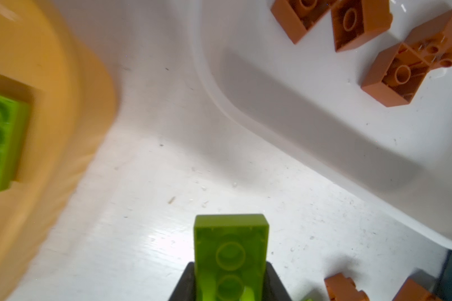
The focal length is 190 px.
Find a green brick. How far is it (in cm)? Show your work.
Position in the image: (230, 238)
Edge pixels: (195, 274), (263, 274)
Size in the image = 263 - 195 = 68 px
True size ≈ 2.9 cm
Distance = focal length · true size / size in the image = 190 · 2.9 / 68 = 8.1 cm
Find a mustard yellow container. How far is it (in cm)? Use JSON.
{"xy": [22, 56], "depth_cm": 13.5}
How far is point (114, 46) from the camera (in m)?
0.145
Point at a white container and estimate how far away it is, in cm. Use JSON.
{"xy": [412, 157], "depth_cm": 18.0}
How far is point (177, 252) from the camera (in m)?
0.174
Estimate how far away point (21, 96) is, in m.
0.137
